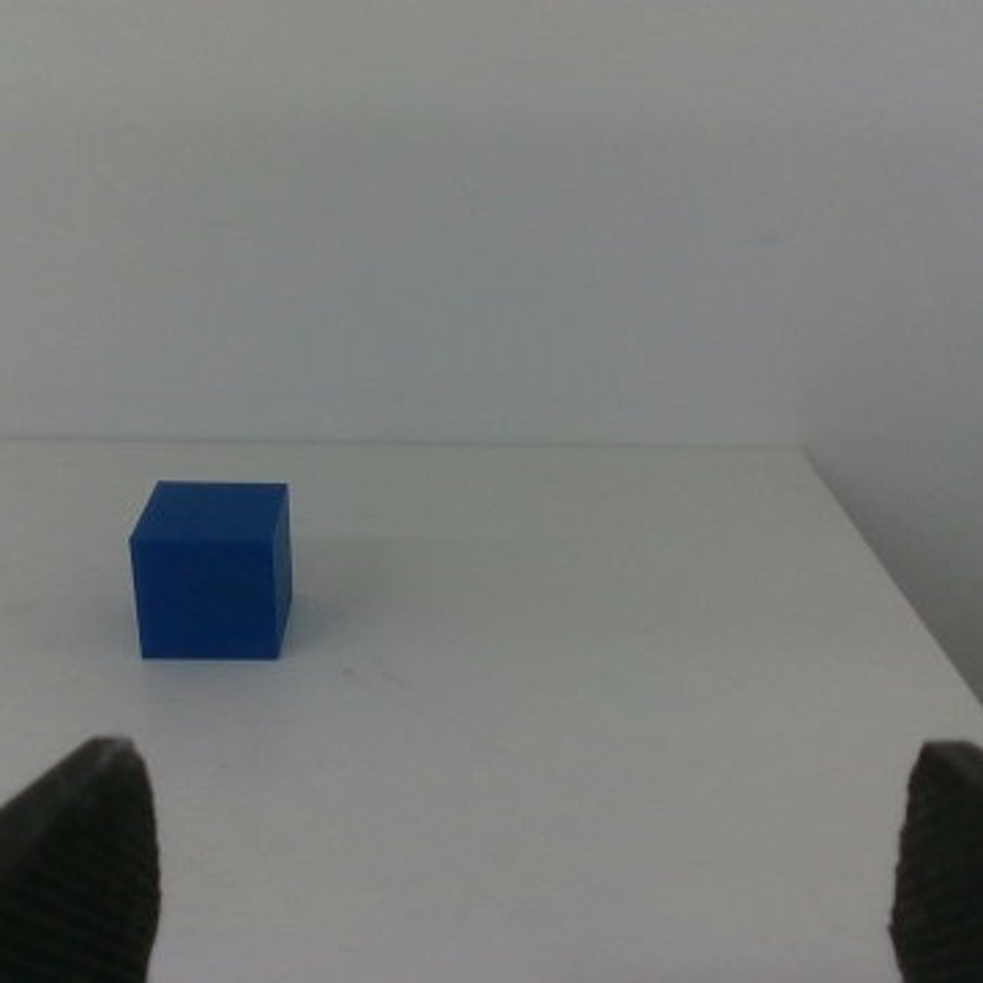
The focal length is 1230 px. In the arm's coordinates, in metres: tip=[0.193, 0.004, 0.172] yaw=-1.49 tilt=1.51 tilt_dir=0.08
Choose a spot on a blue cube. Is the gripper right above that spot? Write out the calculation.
Blue cube: pixel (208, 569)
Where the gripper would land: below the picture
Error right in the picture ≈ -0.094 m
Error up in the picture ≈ 0.300 m
Picture right, in the arm's axes = (cos(yaw), sin(yaw)) = (cos(-1.49), sin(-1.49)) = (0.081, -0.997)
Picture up, in the arm's axes = (-sin(yaw), cos(yaw)) = (0.997, 0.081)
Move = error right × picture right + error up × picture up = -0.094 × (0.081, -0.997) + 0.300 × (0.997, 0.081) = (0.291, 0.118) m
New position = tip + move = (0.193, 0.004) + (0.291, 0.118) = (0.484, 0.122) m
Length of the move = √(0.291² + 0.118²) = 0.314 m
Lined up (within 0.02 m)? 0.314 ≥ 0.02, so no
